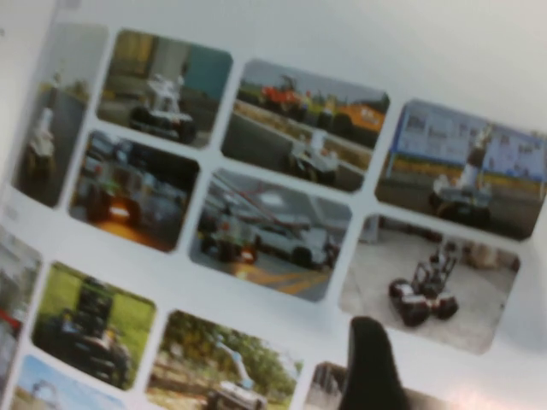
**Question:** How far back from the lens is the surface at 80,75?
**Answer:** The camera is 0.169 m from the surface at 80,75.

**Question:** How far back from the lens is the surface at 437,330?
**Answer:** The camera is 0.139 m from the surface at 437,330.

**Question:** How far back from the lens is the surface at 192,328?
**Answer:** The camera is 0.149 m from the surface at 192,328.

**Question:** How far back from the lens is the surface at 228,90?
**Answer:** The camera is 0.150 m from the surface at 228,90.

